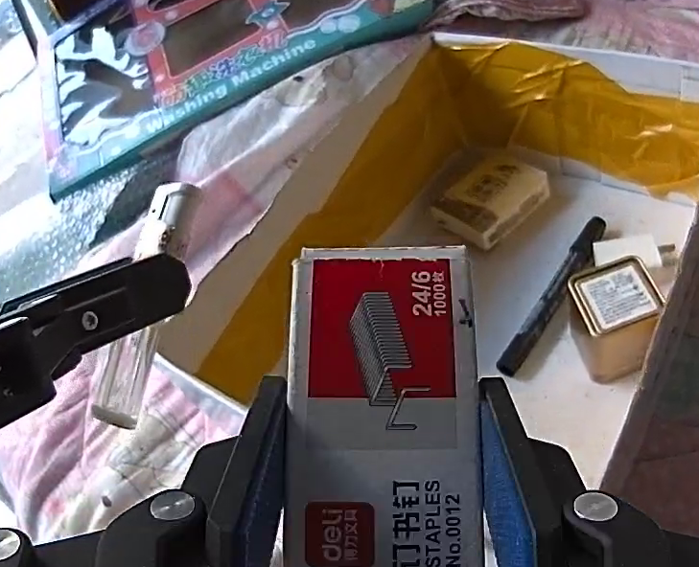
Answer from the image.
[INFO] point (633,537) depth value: 6.8 centimetres.
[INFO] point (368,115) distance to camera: 39.0 centimetres.
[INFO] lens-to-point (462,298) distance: 11.9 centimetres.
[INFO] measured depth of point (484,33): 61.6 centimetres.
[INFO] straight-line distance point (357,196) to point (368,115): 5.7 centimetres.
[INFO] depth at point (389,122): 40.8 centimetres.
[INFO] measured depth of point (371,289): 12.0 centimetres.
